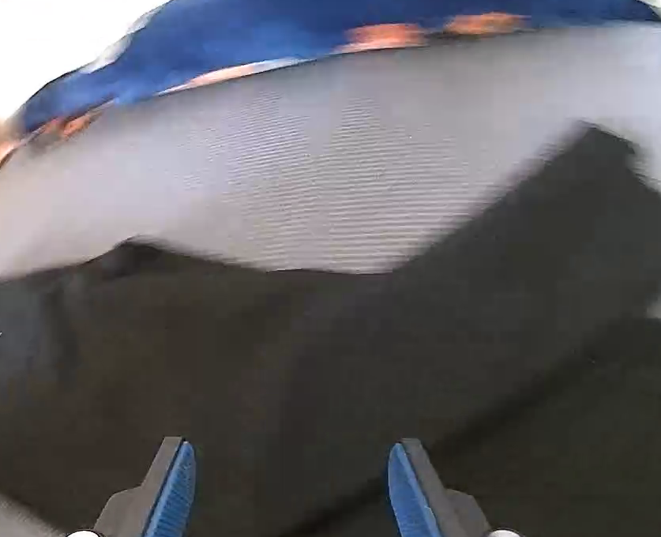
From the viewpoint of this shot, is the spot at (x=331, y=219) under 20 cm away? (Y/N)

N

Work out how far the spot at (x=292, y=159) is from the camera's viewpoint.

39.2 cm

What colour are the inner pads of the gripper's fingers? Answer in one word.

Blue

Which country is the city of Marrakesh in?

Morocco

Of the spot at (x=369, y=1) and the spot at (x=369, y=388), which is a longer way from the camera?

the spot at (x=369, y=1)

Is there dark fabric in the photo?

Yes, there is

Out of the spot at (x=624, y=179) and the spot at (x=247, y=482), which is closer in?

the spot at (x=247, y=482)

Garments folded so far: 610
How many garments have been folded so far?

So far, 610 garments have been folded.

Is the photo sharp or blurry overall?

Rather blurry

